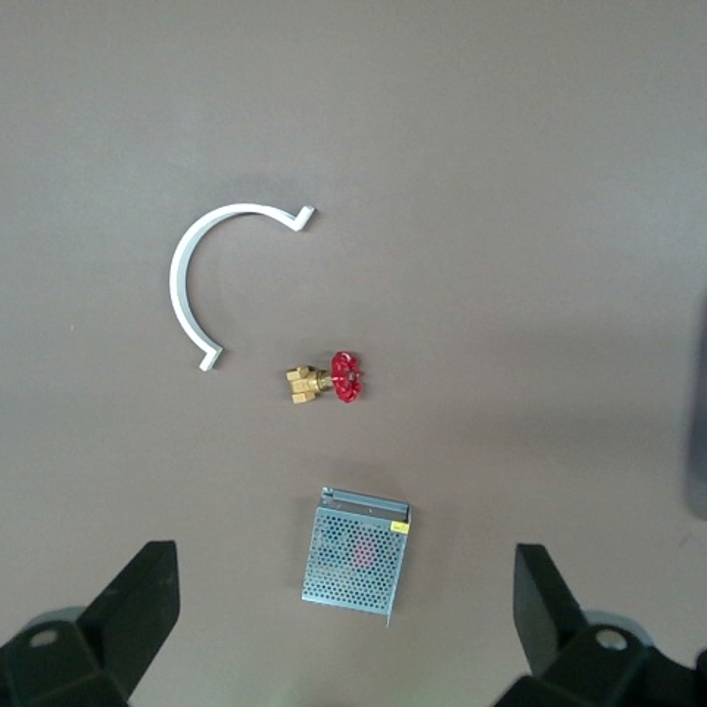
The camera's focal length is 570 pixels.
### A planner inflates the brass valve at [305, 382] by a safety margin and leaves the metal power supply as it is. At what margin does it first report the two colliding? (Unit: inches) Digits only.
4.0

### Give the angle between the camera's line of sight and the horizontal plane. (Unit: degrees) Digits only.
80

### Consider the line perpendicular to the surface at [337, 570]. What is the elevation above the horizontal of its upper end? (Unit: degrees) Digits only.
85

